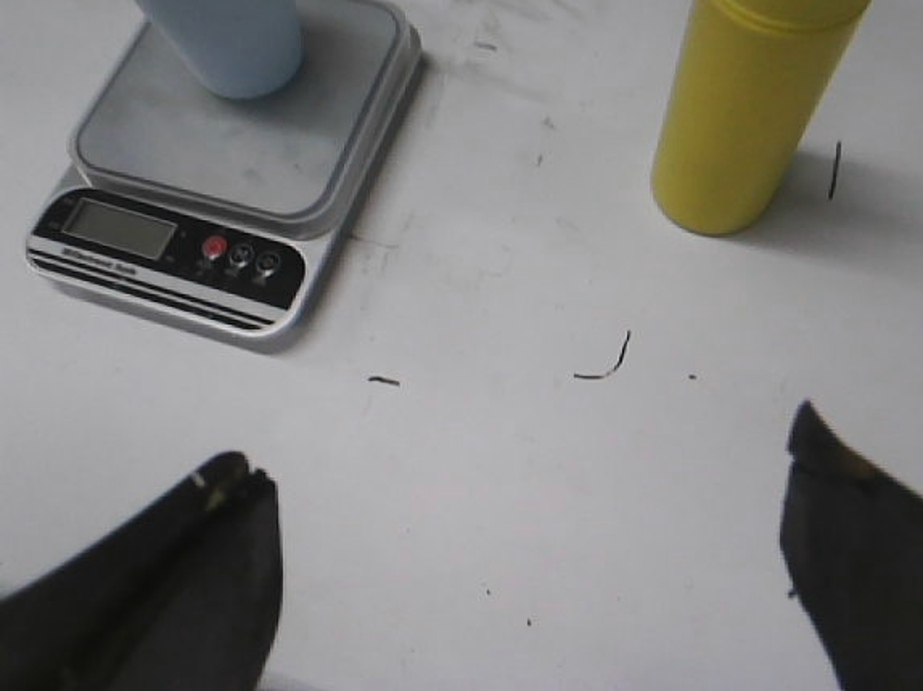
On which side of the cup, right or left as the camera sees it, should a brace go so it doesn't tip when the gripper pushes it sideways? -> left
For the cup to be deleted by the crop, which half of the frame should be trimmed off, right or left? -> left
